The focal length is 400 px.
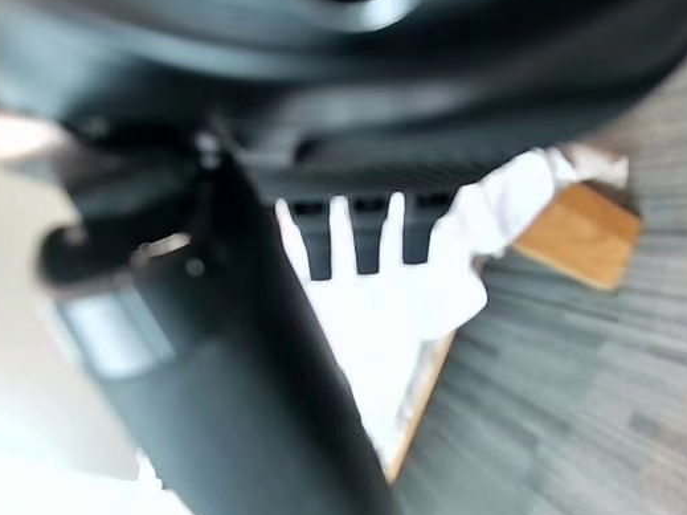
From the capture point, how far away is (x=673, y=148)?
769mm

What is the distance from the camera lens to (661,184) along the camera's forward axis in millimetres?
773

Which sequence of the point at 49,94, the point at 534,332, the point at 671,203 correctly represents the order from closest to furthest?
the point at 49,94 → the point at 671,203 → the point at 534,332

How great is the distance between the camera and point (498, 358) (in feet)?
3.520

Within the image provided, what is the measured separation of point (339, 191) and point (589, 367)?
925 millimetres

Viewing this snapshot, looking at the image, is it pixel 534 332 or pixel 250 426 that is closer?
pixel 250 426

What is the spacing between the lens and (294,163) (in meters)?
0.065

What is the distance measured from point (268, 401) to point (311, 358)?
0.033 feet

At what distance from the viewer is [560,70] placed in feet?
0.160

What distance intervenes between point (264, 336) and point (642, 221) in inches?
37.87

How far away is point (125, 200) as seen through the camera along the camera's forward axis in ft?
0.179

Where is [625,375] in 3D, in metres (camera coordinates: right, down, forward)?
(0.538, 0.225, 0.735)

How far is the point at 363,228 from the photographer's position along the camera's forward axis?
15.8 centimetres

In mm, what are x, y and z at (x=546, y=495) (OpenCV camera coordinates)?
(426, 502, 818)

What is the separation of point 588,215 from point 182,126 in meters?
0.885

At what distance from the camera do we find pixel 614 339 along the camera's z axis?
776 millimetres

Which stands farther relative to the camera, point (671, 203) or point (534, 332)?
point (534, 332)

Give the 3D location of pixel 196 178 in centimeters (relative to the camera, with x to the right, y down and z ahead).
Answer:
(-2.1, -1.1, 5.8)

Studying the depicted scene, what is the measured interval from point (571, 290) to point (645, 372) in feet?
0.815

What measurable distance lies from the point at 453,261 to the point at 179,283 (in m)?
0.571

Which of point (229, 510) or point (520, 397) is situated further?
point (520, 397)

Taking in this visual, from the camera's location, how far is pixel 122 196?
54 millimetres

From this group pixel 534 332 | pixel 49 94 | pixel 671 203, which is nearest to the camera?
pixel 49 94
